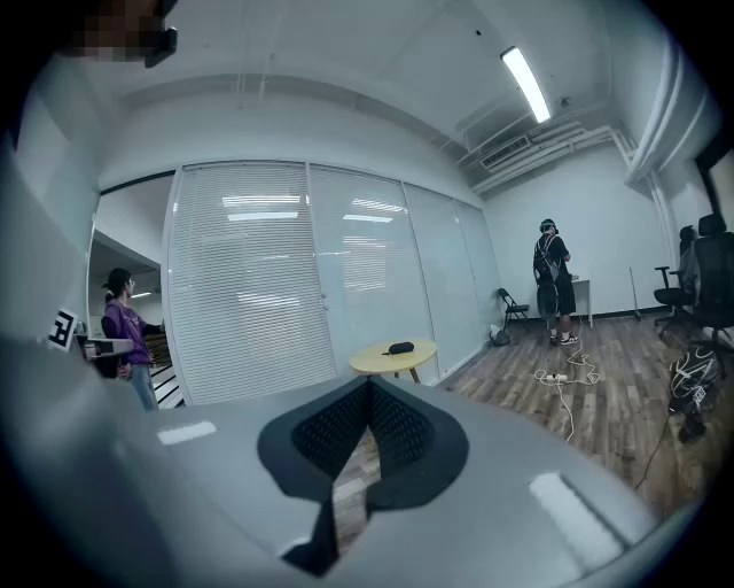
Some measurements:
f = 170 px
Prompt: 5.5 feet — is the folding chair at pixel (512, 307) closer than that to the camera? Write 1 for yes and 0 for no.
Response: 0

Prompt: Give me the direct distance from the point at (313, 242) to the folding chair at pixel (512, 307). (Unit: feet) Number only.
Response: 12

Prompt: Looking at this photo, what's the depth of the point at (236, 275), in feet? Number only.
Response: 3

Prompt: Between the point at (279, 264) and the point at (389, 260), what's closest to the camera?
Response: point at (279, 264)

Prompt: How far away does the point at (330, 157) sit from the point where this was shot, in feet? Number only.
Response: 5

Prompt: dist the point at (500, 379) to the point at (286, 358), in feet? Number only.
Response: 7

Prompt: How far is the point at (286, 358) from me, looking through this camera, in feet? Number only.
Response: 4

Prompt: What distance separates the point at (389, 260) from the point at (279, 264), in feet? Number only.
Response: 3

